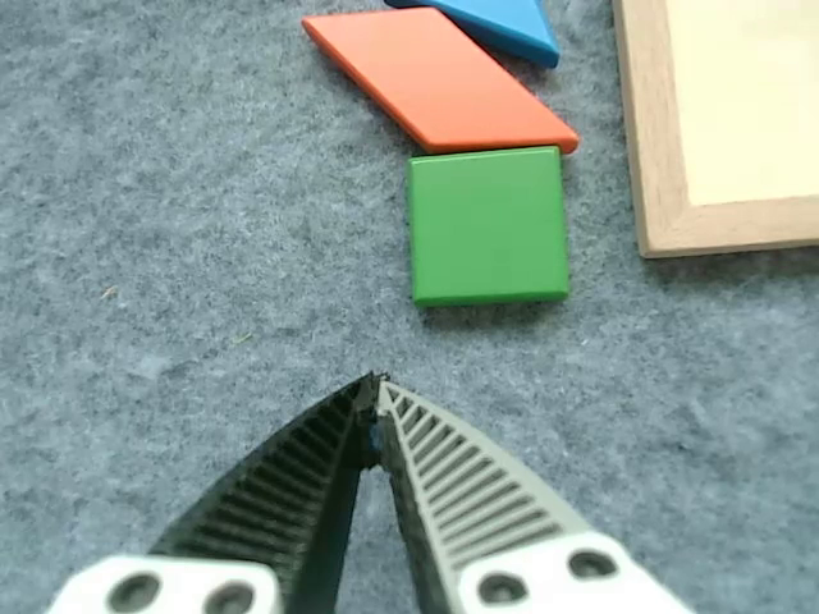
camera frame is x right, y down, z forward. where is the green square, in cm?
Answer:
1.8, -1.9, 13.0
Output the position of the light blue triangle relative to the camera: x, y, z in cm, axes x right, y down, z forward.
Answer:
2.5, -6.5, 13.5
